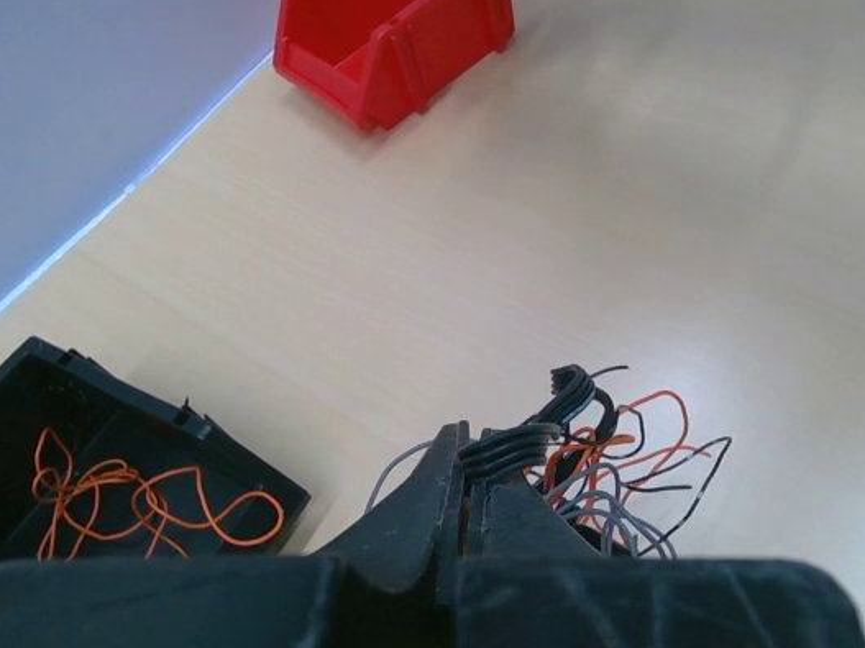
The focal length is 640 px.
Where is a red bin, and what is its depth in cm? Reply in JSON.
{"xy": [375, 38], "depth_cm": 44.1}
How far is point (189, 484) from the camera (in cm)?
37.6
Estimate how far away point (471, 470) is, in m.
0.113
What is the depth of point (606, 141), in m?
0.467
